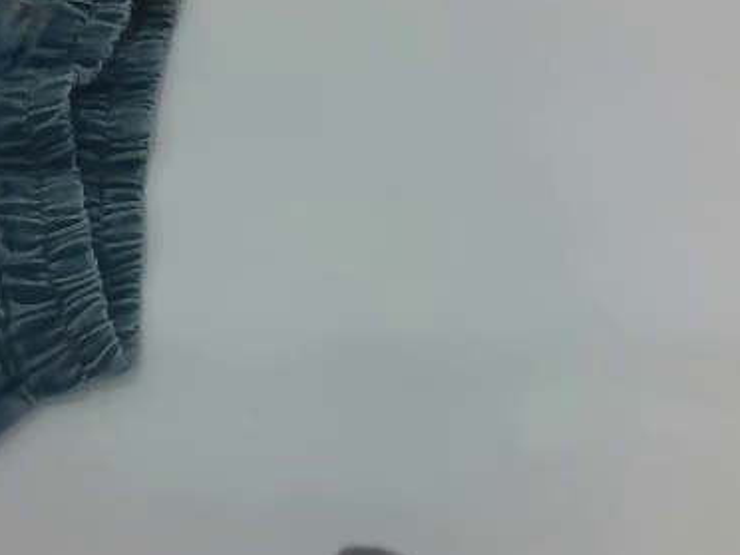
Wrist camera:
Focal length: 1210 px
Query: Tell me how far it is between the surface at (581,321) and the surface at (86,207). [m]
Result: About 0.204 metres.
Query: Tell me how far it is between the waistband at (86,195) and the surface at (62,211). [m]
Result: About 0.018 metres.
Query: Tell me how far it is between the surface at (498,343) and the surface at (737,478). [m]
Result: About 0.096 metres.
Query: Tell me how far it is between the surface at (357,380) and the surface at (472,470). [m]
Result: About 0.055 metres.
